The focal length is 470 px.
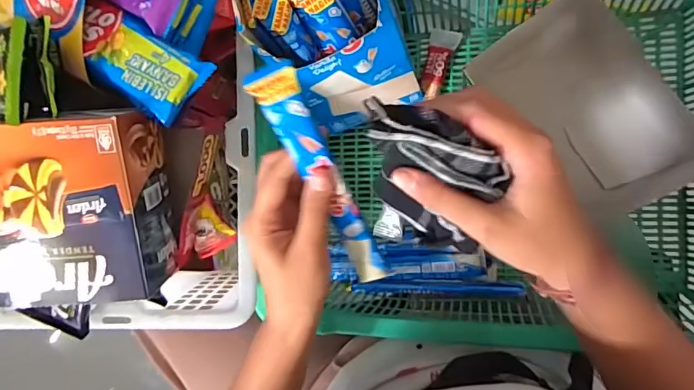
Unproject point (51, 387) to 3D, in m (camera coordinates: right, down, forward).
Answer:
(-0.683, 0.445, 1.087)

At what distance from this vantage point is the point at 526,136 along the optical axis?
25.2 cm

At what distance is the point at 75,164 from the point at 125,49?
8.6 centimetres

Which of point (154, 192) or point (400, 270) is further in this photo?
point (400, 270)

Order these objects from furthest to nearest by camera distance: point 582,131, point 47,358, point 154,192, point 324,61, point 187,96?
point 47,358 → point 582,131 → point 324,61 → point 154,192 → point 187,96

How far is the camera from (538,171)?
253 mm

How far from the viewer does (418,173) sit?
0.265 metres

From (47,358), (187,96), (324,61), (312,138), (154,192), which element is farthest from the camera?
(47,358)

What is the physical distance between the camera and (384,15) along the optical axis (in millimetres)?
371

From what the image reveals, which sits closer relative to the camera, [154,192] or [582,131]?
[154,192]

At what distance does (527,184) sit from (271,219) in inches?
6.24

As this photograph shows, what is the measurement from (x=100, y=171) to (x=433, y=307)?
32.7 centimetres

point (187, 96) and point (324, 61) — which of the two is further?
point (324, 61)

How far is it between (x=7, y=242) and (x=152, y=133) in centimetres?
12.4

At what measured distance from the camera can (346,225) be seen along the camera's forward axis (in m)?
0.326

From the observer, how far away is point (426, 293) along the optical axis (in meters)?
0.484

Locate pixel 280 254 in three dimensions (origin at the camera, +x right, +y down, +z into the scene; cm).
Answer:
(-4.3, 3.9, 30.5)

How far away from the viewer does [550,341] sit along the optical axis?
1.348ft

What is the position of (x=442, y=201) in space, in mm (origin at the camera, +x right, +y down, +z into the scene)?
(54, 4, 265)

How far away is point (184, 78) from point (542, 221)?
0.245 metres

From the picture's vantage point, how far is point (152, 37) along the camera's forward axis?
0.326 m

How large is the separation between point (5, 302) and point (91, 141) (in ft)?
0.474

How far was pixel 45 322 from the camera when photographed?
388 mm
